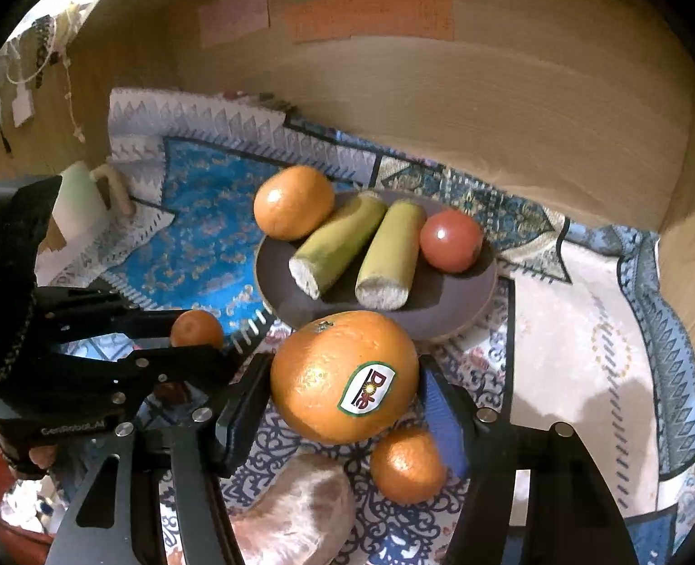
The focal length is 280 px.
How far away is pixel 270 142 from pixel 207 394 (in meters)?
0.26

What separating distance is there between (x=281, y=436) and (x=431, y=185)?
0.30 meters

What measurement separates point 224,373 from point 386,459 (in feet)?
0.36

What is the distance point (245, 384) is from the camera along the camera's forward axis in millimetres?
86

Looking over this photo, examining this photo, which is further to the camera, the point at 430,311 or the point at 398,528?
the point at 430,311

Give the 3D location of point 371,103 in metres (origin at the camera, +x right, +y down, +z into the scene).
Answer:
(0.031, -0.219, 0.291)

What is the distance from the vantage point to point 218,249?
26.4 cm

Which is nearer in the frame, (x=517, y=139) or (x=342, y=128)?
(x=517, y=139)

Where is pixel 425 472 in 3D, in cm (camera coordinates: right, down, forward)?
(3.2, 7.6, 9.1)

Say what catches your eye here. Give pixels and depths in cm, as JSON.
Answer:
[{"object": "backboard", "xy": [508, 100], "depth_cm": 21.5}, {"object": "tomato", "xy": [450, 239], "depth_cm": 18.9}, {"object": "dark plate", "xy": [445, 304], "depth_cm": 18.9}]

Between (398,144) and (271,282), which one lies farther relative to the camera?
(398,144)

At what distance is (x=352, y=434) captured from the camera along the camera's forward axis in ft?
0.28

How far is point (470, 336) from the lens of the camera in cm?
17.8

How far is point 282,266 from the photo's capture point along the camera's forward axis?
0.22 meters

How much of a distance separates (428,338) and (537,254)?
0.647 ft

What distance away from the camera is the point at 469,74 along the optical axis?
217 millimetres

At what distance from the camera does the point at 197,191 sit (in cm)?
31.3

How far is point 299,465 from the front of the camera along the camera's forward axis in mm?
115
